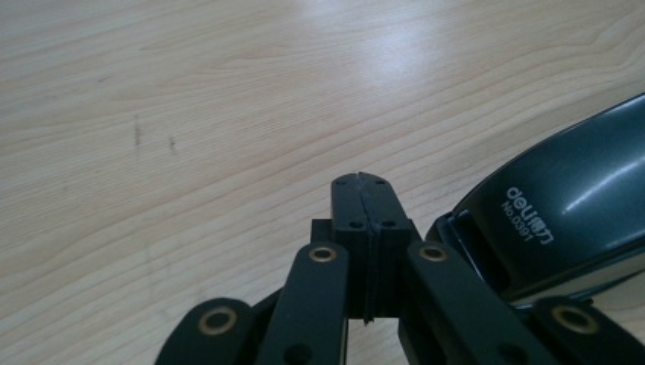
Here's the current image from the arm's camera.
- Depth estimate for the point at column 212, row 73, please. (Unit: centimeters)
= 24.2
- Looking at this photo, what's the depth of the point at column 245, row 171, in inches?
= 7.4
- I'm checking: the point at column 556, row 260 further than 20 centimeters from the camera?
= no
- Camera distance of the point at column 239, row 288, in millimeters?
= 151
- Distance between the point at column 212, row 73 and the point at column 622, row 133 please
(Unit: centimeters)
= 23.3
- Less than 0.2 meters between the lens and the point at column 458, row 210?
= yes
